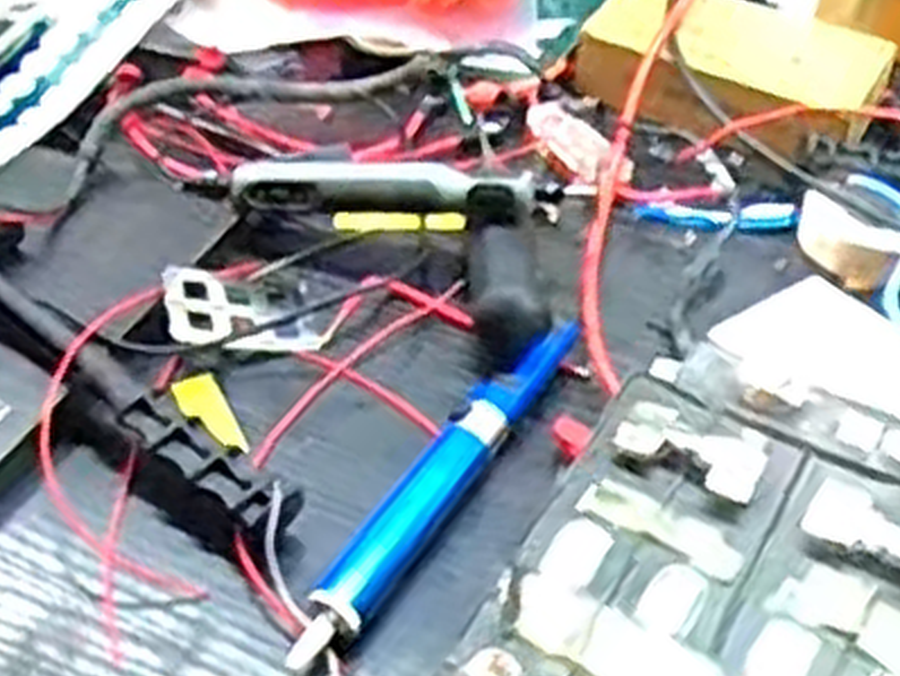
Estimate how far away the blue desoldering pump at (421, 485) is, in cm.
49.8
